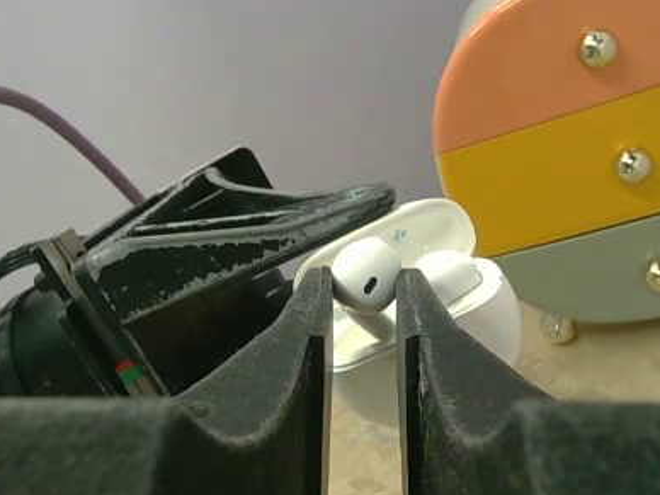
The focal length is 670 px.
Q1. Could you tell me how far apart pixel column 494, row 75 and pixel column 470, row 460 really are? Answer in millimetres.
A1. About 366 mm.

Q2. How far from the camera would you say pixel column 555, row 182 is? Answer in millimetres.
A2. Somewhere near 403 mm.

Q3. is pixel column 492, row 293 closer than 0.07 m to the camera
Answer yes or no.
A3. No

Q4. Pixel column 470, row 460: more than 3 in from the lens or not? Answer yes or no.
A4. No

